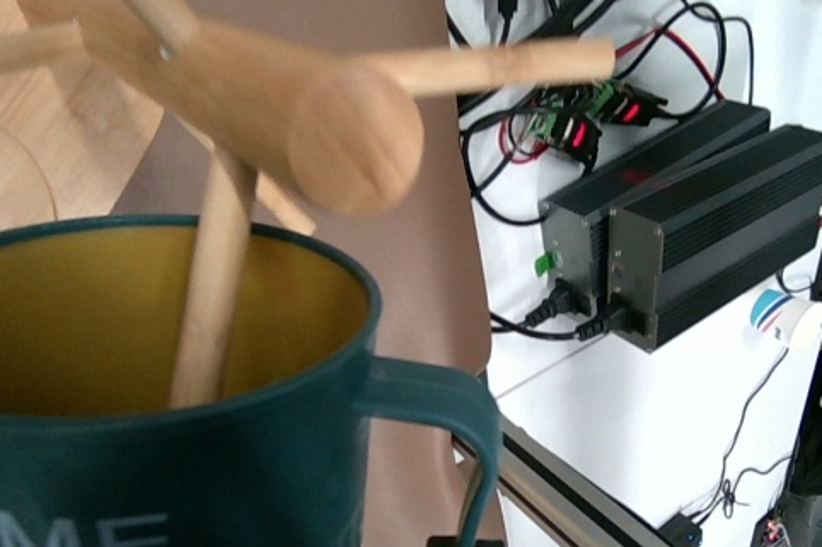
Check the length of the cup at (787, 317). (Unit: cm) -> 8.8 centimeters.
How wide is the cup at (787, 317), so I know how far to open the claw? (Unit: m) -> 0.058 meters.
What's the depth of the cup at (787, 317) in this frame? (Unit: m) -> 0.831 meters.
